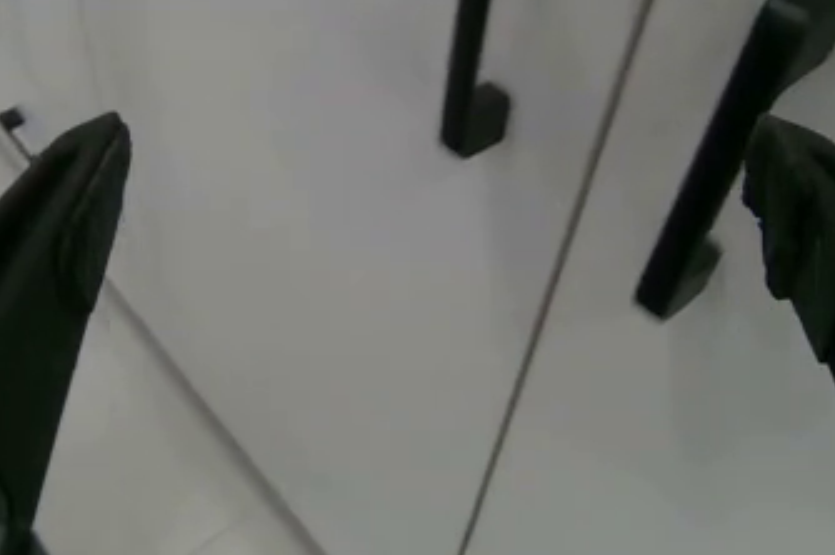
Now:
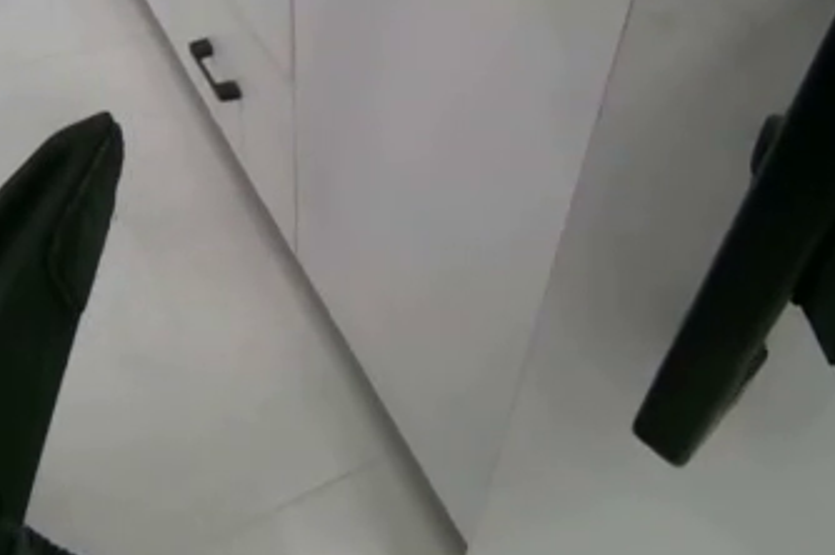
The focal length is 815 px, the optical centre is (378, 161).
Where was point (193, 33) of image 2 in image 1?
[0, 104]
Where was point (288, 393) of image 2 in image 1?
[156, 456]
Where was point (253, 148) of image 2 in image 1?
hidden
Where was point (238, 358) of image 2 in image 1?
[99, 429]
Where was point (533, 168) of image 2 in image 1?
[346, 255]
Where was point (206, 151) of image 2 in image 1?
hidden
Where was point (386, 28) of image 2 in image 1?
[191, 116]
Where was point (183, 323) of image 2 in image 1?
hidden
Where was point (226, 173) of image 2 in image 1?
hidden
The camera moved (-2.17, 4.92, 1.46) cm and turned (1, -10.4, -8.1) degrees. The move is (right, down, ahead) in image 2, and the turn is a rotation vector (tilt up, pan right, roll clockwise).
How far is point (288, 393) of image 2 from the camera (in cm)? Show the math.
Same point in image 1: (156, 456)
Lens distortion: small
With the camera's turn undone = (156, 456) rotated by (-1, 10.4, 8.1) degrees = (269, 438)
Disparity in y = 438 - 393 = 45 px
Pixels from centre = 438 - 161 = 277 px
Depth = (focal length × move down - pixels from centre × move ahead) / disparity = (815 × 4.92 - 277 × 1.46) / 45 = (4009.8 - 404.42) / 45 = 3605.38 / 45 = 80.1 cm
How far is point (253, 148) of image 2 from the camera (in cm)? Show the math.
Same point in image 1: hidden, so can't triangulate
Depth ≈ 81.5 cm
